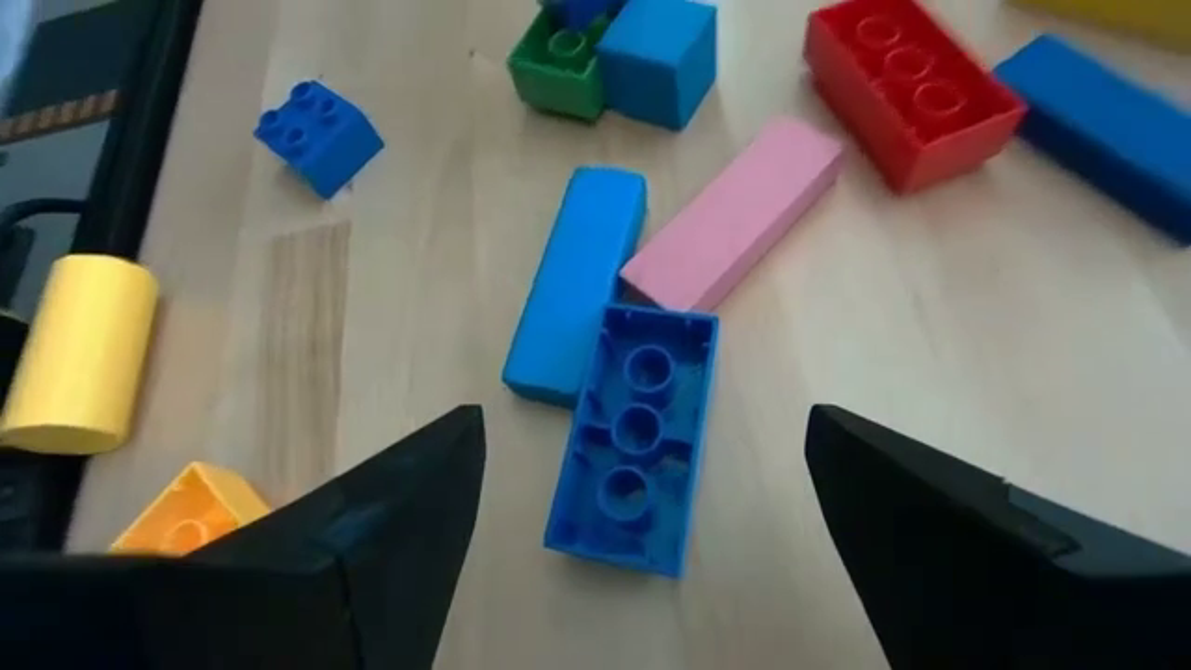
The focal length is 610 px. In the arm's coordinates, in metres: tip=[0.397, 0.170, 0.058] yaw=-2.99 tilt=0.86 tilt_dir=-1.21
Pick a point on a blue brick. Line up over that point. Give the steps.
Blue brick: at (618, 523)
Where the gripper would land: (675, 487)
Gap right in the image ≈ -0.014 m
Gap up in the image ≈ -0.009 m
Image right, in the arm's axes = (cos(yaw), sin(yaw)) = (cos(-2.99), sin(-2.99)) = (-0.989, -0.151)
Image up, in the arm's axes = (-sin(yaw), cos(yaw)) = (0.151, -0.989)
Move = gap right × image right + gap up × image up = -0.014 × (-0.989, -0.151) + (-0.009) × (0.151, -0.989) = (0.012, 0.011) m
Goal = tip + move = (0.397, 0.170) + (0.012, 0.011) = (0.409, 0.181) m
Distance to move = √(0.012² + 0.011²) = 0.016 m
Lined up before moving (within 0.02 m)? 0.016 < 0.02, so yes
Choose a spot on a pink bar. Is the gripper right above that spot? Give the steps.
Pink bar: at (700, 254)
Where the gripper would land: (675, 487)
Gap right in the image ≈ 0.011 m
Gap up in the image ≈ 0.066 m
Image right, in the arm's axes = (cos(yaw), sin(yaw)) = (cos(-2.99), sin(-2.99)) = (-0.989, -0.151)
Image up, in the arm's axes = (-sin(yaw), cos(yaw)) = (0.151, -0.989)
Move = gap right × image right + gap up × image up = 0.011 × (-0.989, -0.151) + 0.066 × (0.151, -0.989) = (-0.001, -0.067) m
Goal = tip + move = (0.397, 0.170) + (-0.001, -0.067) = (0.396, 0.103) m
Distance to move = √((-0.001)² + (-0.067)²) = 0.067 m
Lined up (within 0.02 m)? 0.067 ≥ 0.02, so no
